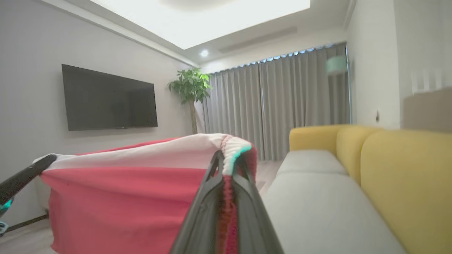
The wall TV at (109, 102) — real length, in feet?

3.9

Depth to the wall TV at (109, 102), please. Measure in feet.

7.3

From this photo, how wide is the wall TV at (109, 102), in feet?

2.4

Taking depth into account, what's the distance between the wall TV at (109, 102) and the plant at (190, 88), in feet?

4.7

